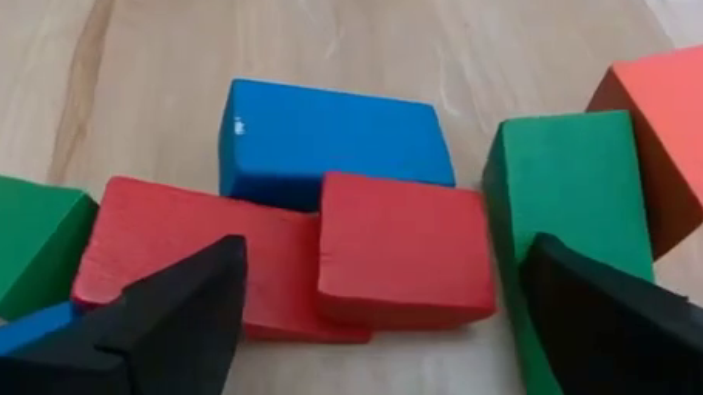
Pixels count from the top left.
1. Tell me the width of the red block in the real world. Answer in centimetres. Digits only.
3.7
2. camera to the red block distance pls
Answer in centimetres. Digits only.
10.5
